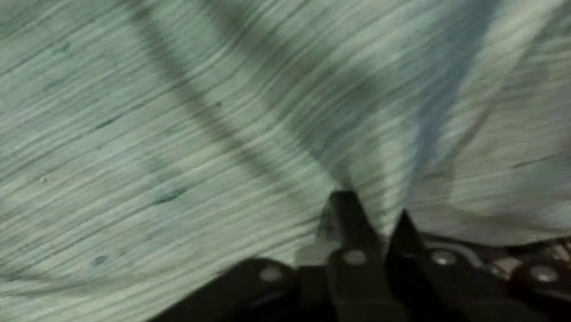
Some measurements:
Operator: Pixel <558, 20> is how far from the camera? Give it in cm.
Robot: ~16.3 cm.
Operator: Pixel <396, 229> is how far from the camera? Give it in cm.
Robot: ~14.6 cm.
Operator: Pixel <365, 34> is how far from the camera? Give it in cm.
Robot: ~15.6 cm.
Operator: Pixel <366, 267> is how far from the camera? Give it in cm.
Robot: ~12.5 cm.
